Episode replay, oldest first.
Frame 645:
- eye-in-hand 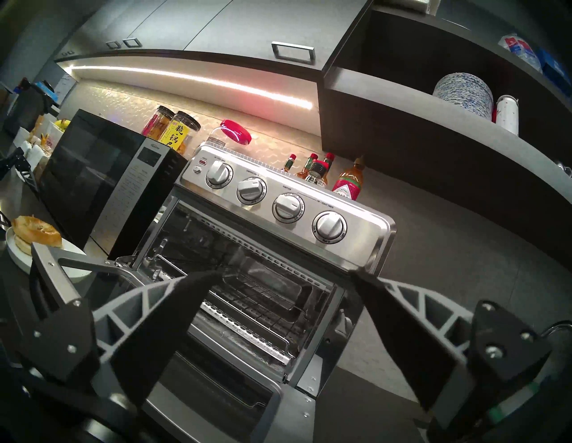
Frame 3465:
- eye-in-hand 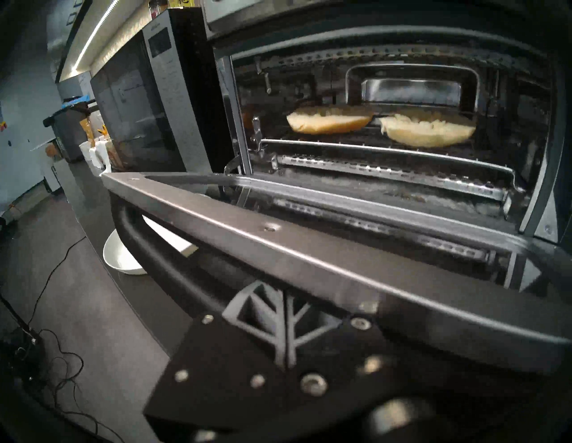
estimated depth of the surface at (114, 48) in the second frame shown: 101.1 cm
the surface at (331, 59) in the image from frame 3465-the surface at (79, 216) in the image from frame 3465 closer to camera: the surface at (331, 59) in the image from frame 3465
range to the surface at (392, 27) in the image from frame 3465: 13.8 cm
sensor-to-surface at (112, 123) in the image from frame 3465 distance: 52.2 cm
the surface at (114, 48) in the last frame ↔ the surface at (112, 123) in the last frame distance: 104.1 cm
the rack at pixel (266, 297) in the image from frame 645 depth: 35.5 cm
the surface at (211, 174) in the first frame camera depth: 37.8 cm
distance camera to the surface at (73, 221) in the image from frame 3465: 240.4 cm
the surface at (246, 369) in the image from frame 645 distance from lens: 27.9 cm
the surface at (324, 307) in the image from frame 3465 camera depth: 8.2 cm
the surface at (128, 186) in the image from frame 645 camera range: 41.4 cm
